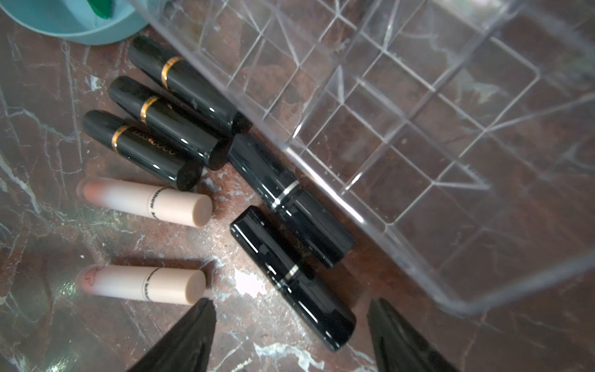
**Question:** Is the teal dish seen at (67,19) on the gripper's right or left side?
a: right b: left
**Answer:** b

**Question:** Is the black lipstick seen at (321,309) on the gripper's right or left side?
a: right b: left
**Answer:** a

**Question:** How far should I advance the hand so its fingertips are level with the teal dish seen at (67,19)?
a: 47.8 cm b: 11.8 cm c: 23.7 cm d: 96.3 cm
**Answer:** b

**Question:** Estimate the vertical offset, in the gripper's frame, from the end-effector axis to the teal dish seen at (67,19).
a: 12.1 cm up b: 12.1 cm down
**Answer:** a

